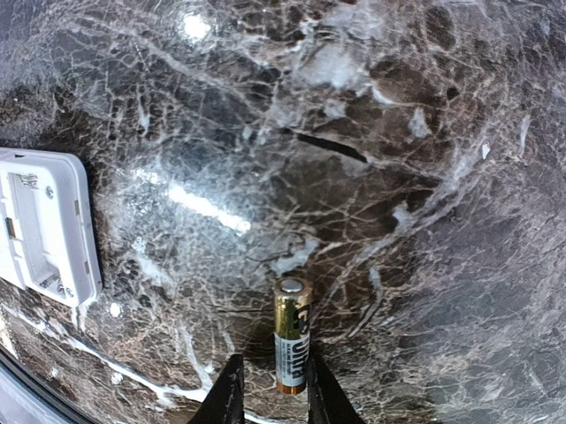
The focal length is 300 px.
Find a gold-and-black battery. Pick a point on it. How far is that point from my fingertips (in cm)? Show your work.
Where the fingertips would meet: pixel (275, 366), depth ~ 9.4 cm
Gold-and-black battery: pixel (294, 291), depth ~ 8.0 cm
Forward = object depth - fingertip depth = 8.0 - 9.4 = -1.4 cm
Right of the fingertips ~ 0.5 cm
Down from the fingertips ~ -3.0 cm
Distance = sqrt(forward**2 + right**2 + down**2) = sqrt((-1.4)**2 + 0.5**2 + (-3.0)**2) = 3.3 cm
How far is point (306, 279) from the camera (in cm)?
8.3
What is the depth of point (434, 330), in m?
0.082
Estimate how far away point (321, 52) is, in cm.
6.2
